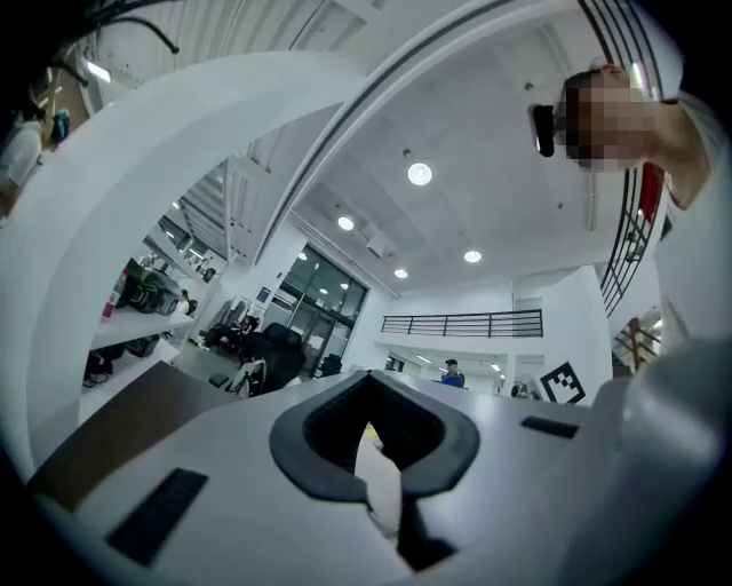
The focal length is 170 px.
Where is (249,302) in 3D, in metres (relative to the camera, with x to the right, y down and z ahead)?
(-3.409, 0.451, 4.430)

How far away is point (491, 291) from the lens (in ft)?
16.626

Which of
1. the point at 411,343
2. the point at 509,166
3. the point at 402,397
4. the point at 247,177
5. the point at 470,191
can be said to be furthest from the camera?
the point at 411,343

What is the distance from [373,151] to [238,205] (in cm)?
357.5

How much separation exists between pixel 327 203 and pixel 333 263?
92.50 inches

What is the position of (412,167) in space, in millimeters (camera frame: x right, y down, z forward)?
(966, -2549, 3158)

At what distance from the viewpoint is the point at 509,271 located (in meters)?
5.119

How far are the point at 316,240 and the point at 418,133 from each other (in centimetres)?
471.5

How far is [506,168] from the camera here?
116.75 inches

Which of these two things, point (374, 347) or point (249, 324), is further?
point (374, 347)

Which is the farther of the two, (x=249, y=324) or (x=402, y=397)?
(x=249, y=324)

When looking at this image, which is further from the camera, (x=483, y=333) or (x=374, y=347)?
(x=374, y=347)

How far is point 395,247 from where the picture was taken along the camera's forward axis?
6466mm

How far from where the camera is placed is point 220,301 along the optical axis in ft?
13.030

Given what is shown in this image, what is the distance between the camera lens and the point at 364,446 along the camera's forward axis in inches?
21.31

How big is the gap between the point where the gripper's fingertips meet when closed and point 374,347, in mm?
7192

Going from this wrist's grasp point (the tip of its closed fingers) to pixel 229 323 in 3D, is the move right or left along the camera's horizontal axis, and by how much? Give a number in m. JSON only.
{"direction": "left", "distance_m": 3.792}

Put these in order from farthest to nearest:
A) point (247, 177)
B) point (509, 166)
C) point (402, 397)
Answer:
point (509, 166) > point (247, 177) > point (402, 397)

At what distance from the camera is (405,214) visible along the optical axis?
5.220 meters

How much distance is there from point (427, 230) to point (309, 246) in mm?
4311

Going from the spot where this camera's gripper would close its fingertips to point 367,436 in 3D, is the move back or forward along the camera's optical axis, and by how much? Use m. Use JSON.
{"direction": "forward", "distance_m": 0.478}

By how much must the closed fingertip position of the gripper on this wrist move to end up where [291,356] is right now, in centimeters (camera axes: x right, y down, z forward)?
(-64.8, 53.2, 121.3)

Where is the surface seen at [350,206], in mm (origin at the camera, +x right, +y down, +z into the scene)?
(-571, -2824, 5653)

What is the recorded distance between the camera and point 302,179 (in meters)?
1.780

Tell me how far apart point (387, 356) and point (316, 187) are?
7.226 meters

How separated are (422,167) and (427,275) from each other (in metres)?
4.542

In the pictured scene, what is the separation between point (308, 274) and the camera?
6128 millimetres
